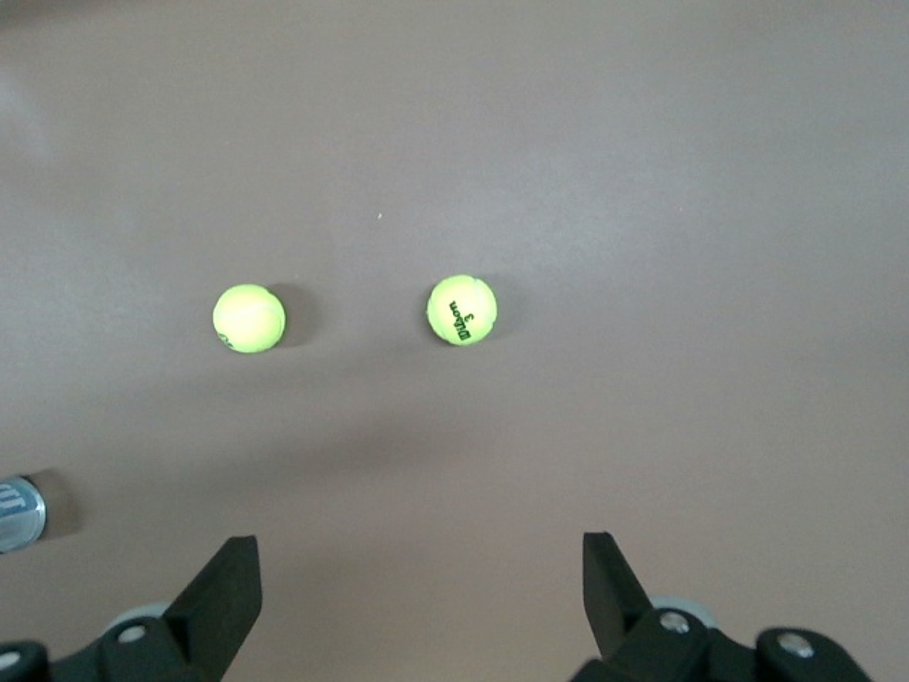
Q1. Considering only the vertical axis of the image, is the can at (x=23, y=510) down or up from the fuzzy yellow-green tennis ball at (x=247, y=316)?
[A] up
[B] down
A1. B

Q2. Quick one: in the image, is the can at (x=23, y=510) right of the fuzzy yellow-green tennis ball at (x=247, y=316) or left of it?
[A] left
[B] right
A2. A

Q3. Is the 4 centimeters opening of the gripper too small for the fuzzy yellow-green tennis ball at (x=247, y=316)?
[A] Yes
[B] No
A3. A

